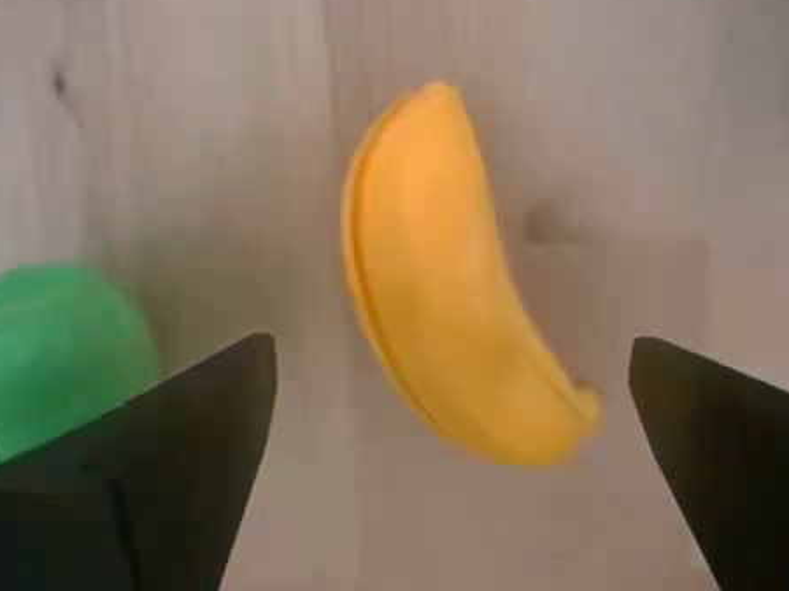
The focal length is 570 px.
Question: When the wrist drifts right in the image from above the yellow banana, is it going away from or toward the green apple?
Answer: away from

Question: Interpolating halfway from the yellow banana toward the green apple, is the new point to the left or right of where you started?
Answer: left

